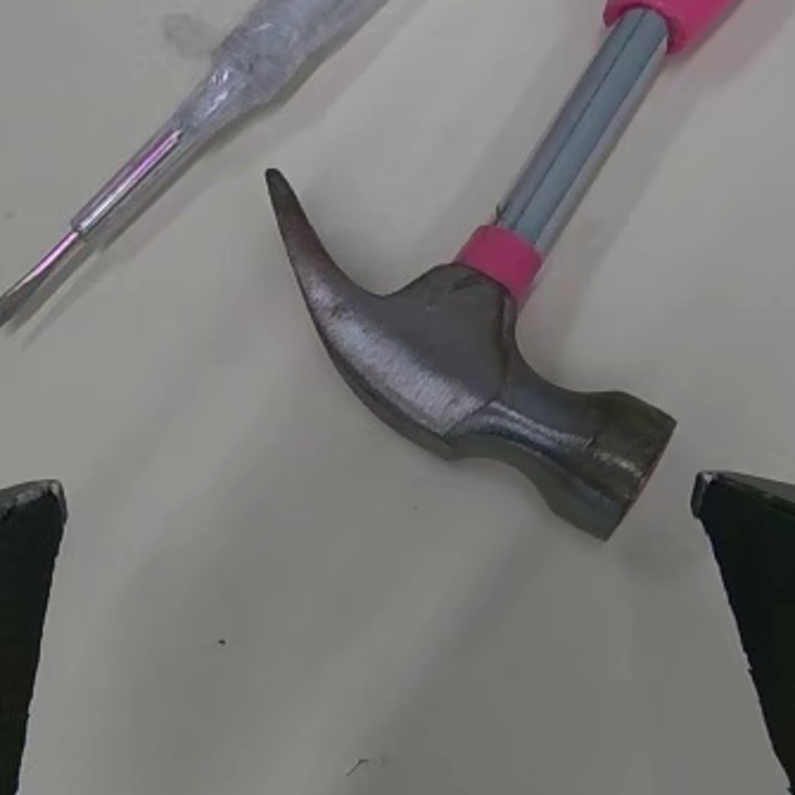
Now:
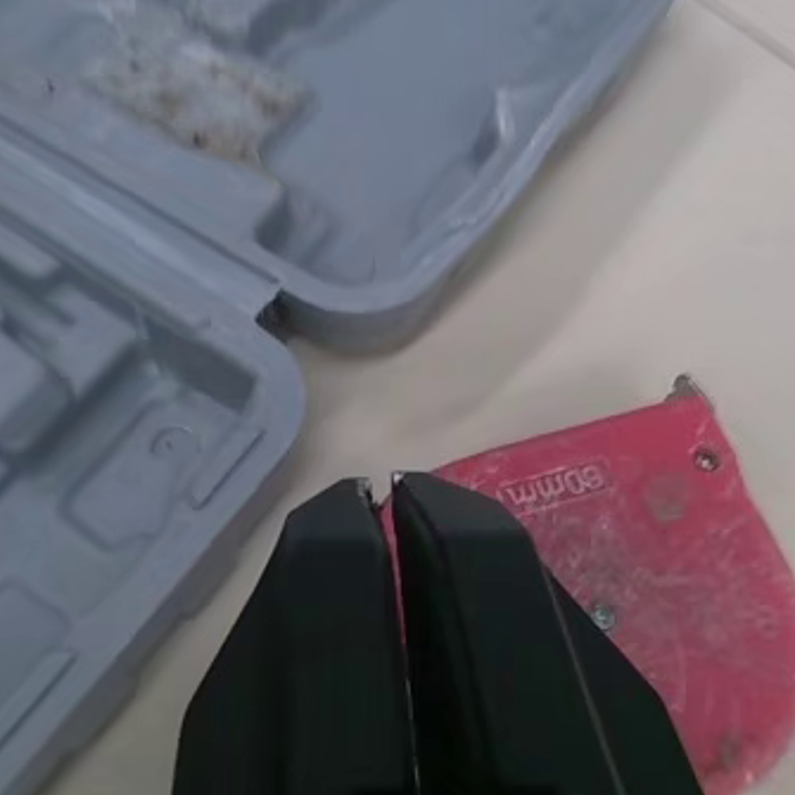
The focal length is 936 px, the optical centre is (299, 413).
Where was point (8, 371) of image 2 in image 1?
out of view
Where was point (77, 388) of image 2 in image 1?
out of view
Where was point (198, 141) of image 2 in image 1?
out of view
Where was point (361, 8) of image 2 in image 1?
out of view
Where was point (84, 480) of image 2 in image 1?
out of view
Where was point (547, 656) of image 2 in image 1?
on the gripper
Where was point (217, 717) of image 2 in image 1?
on the gripper
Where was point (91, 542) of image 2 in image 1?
out of view
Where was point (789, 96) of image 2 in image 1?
out of view
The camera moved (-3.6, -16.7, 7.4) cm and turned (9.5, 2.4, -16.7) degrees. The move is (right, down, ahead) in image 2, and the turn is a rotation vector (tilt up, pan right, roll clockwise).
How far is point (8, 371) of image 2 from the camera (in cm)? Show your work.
Same point in image 1: out of view, so can't triangulate
Depth by eye ~ 16.6 cm
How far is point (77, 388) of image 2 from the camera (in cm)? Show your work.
Same point in image 1: out of view, so can't triangulate
Depth by eye ~ 16.8 cm
